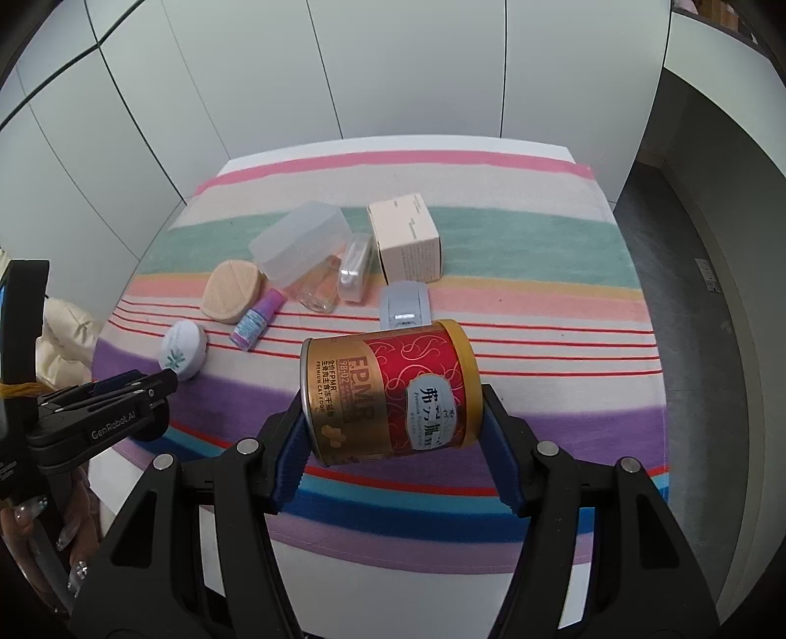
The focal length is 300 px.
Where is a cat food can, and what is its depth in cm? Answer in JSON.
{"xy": [387, 398], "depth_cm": 9.9}
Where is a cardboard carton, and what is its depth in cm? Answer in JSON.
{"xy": [407, 241], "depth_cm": 19.8}
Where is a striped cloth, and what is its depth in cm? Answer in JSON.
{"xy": [540, 245], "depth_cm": 24.7}
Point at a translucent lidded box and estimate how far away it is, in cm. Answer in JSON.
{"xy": [299, 241], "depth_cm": 23.0}
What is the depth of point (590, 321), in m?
0.204
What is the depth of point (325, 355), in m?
0.107
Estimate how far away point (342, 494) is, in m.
0.167
